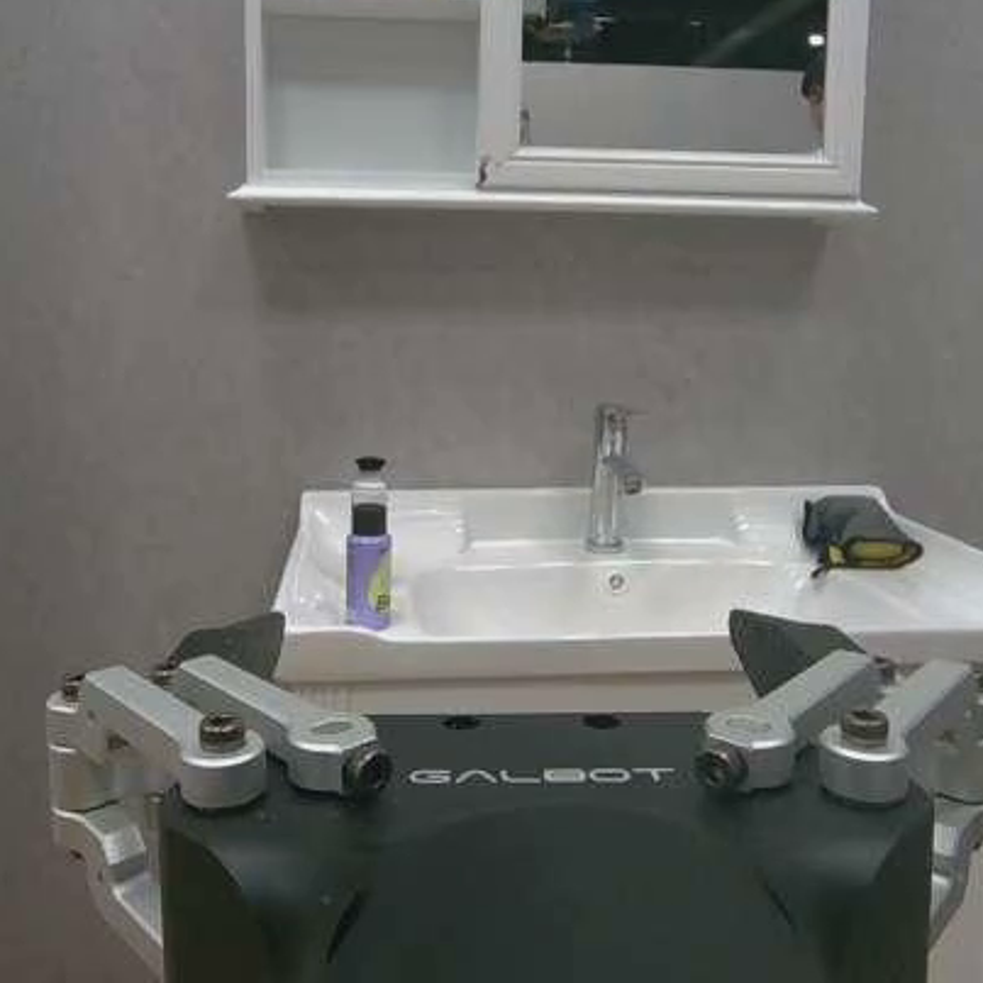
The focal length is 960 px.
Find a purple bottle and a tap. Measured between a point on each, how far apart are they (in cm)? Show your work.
Purple bottle: at (367, 557), depth ≈ 93.4 cm
Tap: at (615, 476), depth ≈ 124.2 cm
Difference across the image ≈ 29.8 cm
Depth difference = 124.2 − 93.4 = 30.8 cm
Straight-line distance = √(difference across the image² + depth difference²) = √(29.8² + 30.8²) = 42.9 cm
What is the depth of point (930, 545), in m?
1.182
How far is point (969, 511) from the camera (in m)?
1.385
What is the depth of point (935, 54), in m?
1.280
